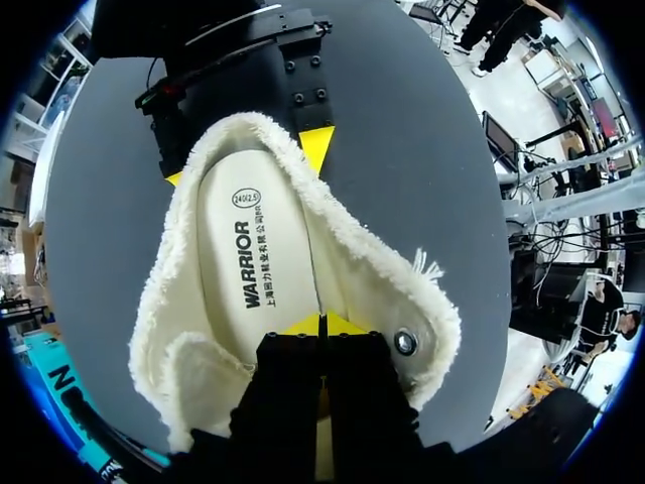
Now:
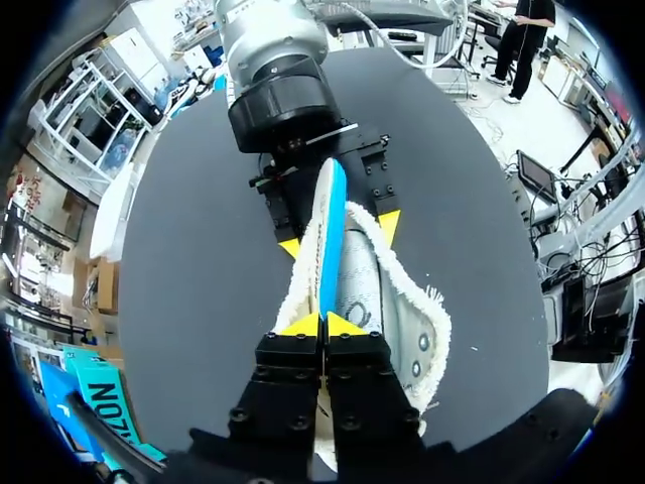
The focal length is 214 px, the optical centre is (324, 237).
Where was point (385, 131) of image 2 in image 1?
[331, 43]
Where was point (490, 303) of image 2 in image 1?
[449, 270]
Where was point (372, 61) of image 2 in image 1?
out of view
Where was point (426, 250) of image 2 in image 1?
[368, 189]
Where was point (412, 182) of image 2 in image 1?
[357, 99]
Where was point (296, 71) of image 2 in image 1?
out of view
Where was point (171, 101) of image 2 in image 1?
out of view
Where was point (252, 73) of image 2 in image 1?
out of view
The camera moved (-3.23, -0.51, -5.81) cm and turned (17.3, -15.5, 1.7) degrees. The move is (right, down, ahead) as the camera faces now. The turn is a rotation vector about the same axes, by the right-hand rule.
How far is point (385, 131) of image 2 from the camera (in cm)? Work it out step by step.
Match in image 1: (331, 43)
Lens distortion: too large to triangulate
Depth by eye ≈ 25.4 cm
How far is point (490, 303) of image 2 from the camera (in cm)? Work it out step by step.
Match in image 1: (449, 270)
Lens distortion: too large to triangulate
Depth by eye ≈ 16.2 cm
